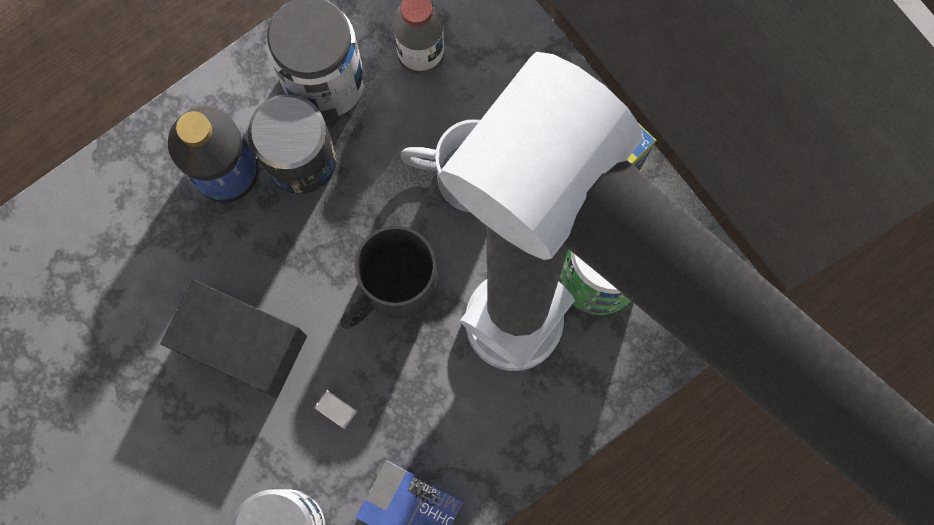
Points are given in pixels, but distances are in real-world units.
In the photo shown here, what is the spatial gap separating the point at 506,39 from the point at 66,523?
0.66m

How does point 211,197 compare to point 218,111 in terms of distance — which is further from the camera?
point 211,197

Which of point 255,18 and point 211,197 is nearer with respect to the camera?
point 211,197

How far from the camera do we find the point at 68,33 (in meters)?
2.00

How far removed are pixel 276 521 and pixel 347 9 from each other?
1.776 feet

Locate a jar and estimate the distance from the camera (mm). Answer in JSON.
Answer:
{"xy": [317, 55], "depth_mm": 1175}

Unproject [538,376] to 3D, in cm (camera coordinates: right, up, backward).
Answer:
(7.2, -11.5, -126.0)

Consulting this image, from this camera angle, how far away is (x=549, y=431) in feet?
4.10

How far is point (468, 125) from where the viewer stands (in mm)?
1232

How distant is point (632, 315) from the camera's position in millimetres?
1271

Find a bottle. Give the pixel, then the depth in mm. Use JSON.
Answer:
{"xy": [419, 36], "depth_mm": 1218}

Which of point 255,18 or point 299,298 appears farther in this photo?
point 255,18

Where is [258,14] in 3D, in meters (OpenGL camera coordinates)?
(-0.333, 0.396, -2.005)

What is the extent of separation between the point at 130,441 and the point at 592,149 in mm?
770

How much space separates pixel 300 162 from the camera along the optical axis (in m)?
1.19

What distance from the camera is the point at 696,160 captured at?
6.243 feet

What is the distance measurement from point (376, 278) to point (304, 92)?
201 millimetres

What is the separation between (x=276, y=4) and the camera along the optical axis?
2008 mm

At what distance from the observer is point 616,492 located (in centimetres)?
187.3
